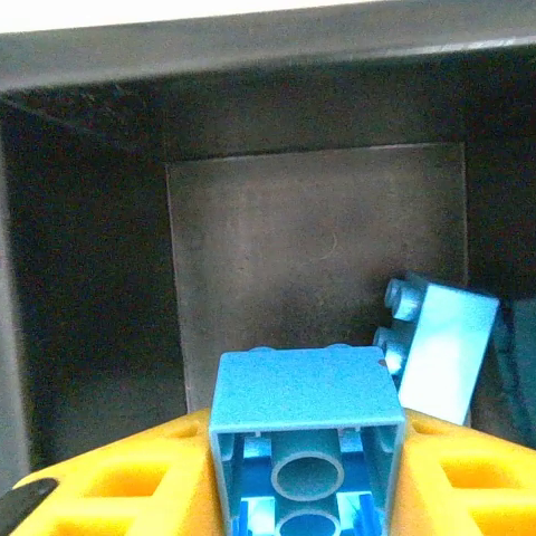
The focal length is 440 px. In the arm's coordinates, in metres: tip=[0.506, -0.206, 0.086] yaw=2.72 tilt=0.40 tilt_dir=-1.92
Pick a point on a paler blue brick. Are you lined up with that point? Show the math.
Paler blue brick: at (440, 346)
Going straight down, the gripper lands at: (306, 430)
Error right in the picture ≈ 0.035 m
Error up in the picture ≈ 0.012 m
Picture right, in the arm's axes = (cos(yaw), sin(yaw)) = (cos(2.72), sin(2.72)) = (-0.912, 0.409)
Picture up, in the arm's axes = (-sin(yaw), cos(yaw)) = (-0.409, -0.912)
Move = error right × picture right + error up × picture up = 0.035 × (-0.912, 0.409) + 0.012 × (-0.409, -0.912) = (-0.037, 0.003) m
Target = tip + move = (0.506, -0.206) + (-0.037, 0.003) = (0.469, -0.203) m
Distance to move = √((-0.037)² + 0.003²) = 0.037 m
Lined up (within 0.02 m)? 0.037 ≥ 0.02, so no
